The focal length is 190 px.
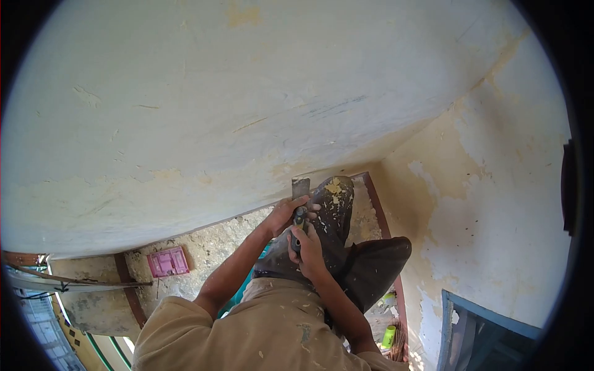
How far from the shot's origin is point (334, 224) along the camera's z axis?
520 mm

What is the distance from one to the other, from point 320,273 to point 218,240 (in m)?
0.783

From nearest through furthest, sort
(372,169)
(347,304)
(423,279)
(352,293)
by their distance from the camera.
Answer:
(347,304)
(352,293)
(423,279)
(372,169)

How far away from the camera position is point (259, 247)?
0.398 m

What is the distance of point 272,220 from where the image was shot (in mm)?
406

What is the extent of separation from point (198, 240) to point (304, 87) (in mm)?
1058

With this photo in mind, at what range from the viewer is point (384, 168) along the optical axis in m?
0.707

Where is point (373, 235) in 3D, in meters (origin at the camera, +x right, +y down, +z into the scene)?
(0.473, 0.263, 0.933)

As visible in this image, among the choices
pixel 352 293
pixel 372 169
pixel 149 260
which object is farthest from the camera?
pixel 149 260

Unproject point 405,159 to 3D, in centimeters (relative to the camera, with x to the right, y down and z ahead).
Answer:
(39.5, -9.4, 53.5)

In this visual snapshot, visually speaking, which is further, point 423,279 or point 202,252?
point 202,252

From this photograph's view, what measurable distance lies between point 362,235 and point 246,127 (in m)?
0.935

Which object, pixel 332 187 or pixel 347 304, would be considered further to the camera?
pixel 332 187

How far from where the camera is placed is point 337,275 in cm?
46.2

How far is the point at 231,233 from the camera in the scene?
0.991m

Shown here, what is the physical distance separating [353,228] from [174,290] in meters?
1.161

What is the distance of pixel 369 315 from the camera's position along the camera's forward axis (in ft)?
2.805

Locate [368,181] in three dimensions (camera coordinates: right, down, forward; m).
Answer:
(0.427, -0.030, 0.918)

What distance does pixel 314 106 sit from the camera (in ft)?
0.628

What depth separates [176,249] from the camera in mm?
962

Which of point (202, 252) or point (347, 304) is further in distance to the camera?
point (202, 252)

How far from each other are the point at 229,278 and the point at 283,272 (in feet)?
0.487

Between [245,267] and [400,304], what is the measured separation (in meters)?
1.002
